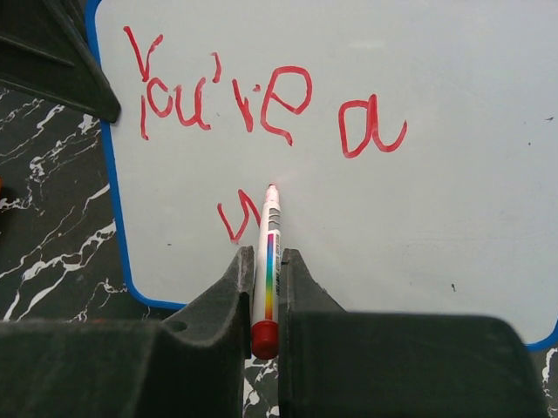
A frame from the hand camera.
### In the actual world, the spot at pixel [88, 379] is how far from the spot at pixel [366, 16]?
20.6 cm

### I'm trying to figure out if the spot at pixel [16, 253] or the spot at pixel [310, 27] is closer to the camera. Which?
The spot at pixel [310, 27]

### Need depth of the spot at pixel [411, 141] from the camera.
21.0 cm

